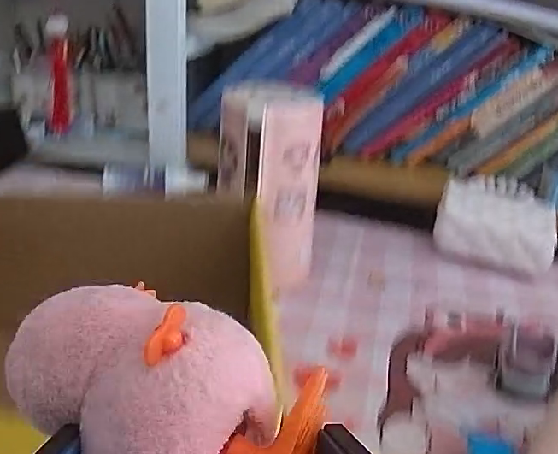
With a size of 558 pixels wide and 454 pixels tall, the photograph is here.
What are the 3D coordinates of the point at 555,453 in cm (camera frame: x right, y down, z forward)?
(15.7, 12.0, 31.4)

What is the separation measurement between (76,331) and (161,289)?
302mm

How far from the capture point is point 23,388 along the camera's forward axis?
14.0 cm

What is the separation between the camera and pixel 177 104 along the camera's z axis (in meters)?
0.698

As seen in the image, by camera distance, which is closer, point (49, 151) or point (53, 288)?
point (53, 288)

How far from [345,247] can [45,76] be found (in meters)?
0.549

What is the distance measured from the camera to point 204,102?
75.9cm

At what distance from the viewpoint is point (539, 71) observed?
2.176 ft

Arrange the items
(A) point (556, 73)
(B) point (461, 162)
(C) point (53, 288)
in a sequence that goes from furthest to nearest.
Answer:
(B) point (461, 162), (A) point (556, 73), (C) point (53, 288)

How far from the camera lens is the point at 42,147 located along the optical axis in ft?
2.683

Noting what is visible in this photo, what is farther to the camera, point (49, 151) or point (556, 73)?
point (49, 151)

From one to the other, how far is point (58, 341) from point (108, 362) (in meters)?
0.018

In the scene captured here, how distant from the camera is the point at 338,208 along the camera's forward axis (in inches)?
28.09

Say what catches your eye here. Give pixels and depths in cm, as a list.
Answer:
- pink plush toy (136, 402): 11.7 cm

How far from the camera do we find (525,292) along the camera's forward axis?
1.878ft

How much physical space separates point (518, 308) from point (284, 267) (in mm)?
218

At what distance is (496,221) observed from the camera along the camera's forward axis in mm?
588

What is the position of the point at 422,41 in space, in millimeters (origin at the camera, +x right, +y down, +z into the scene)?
(163, -208, 685)
